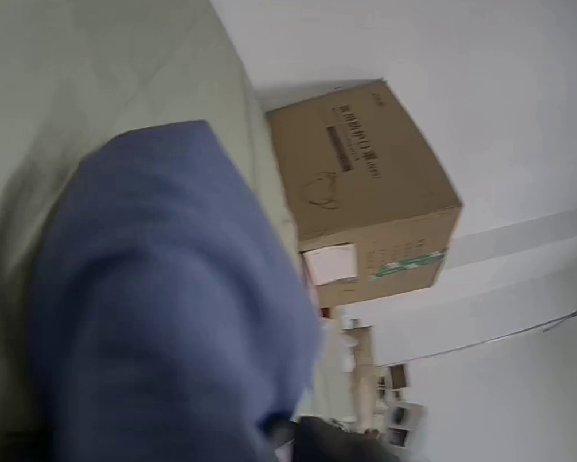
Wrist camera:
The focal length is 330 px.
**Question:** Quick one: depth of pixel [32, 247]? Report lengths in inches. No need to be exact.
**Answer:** About 4 inches from the camera.

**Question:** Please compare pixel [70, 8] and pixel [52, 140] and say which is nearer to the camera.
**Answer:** Pixel [52, 140] is the nearer one.

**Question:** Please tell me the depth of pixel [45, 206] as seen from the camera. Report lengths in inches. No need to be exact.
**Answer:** I'd estimate 4 inches.

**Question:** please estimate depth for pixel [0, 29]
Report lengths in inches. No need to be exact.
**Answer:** 4 inches or so.

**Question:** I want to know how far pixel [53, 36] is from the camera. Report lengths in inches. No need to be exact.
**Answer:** I'd estimate 5 inches.

